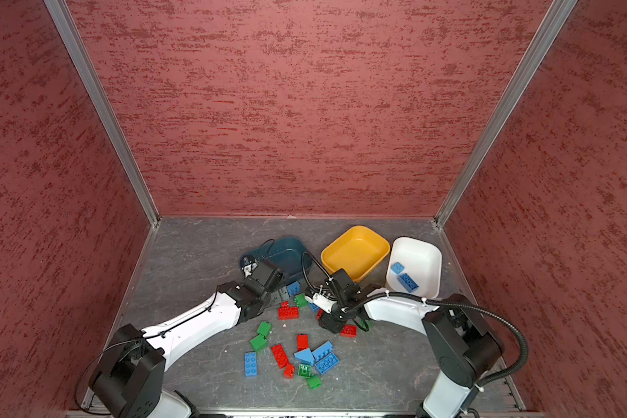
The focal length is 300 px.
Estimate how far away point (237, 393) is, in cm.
82.1
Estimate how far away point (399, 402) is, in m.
0.81
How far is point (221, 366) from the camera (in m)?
0.87
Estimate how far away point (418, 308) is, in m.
0.55
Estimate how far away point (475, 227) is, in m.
1.06
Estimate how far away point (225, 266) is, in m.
1.09
